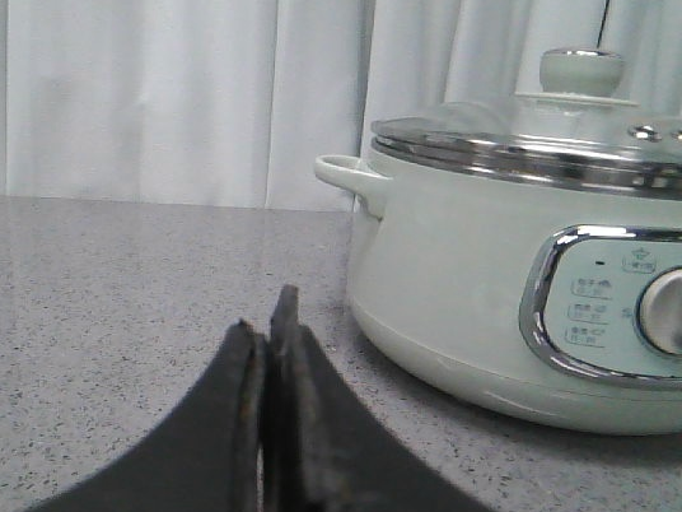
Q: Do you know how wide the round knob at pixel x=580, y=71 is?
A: About 2.6 cm.
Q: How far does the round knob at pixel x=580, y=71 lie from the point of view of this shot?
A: About 36.1 cm.
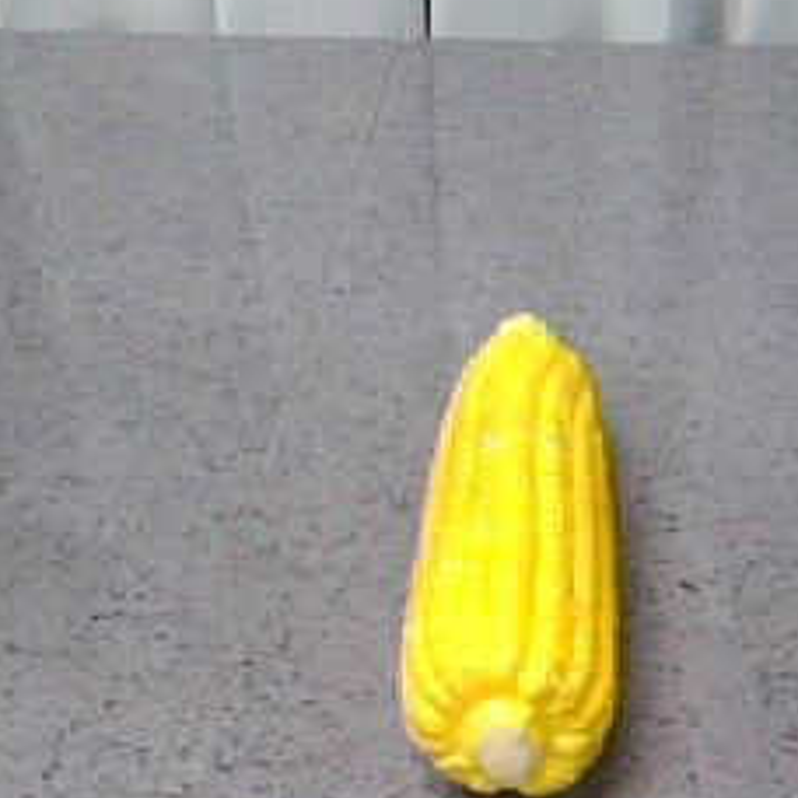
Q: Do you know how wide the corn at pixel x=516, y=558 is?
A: About 5.2 cm.
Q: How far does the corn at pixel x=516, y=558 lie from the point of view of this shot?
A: About 39.1 cm.
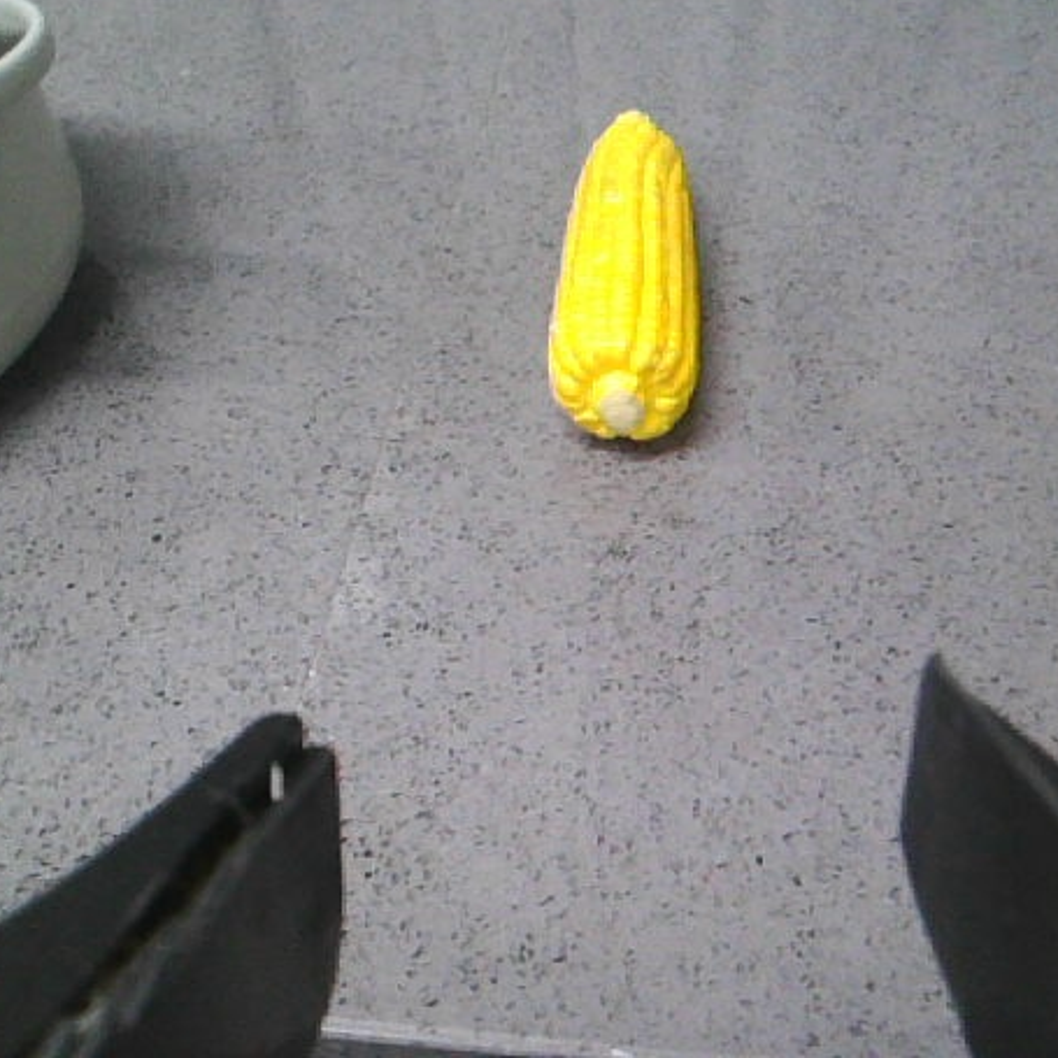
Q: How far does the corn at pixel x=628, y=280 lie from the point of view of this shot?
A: About 37.3 cm.
